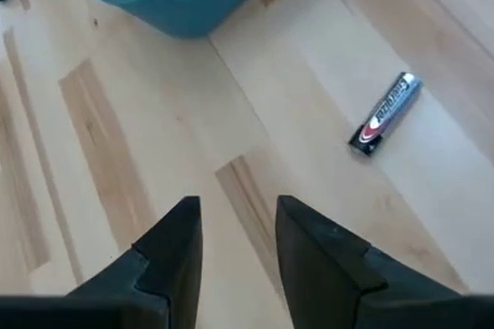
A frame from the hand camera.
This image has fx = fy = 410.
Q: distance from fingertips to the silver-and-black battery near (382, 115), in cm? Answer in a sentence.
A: The gap from the gripper tips to the silver-and-black battery near (382, 115) is around 14.4 centimeters.
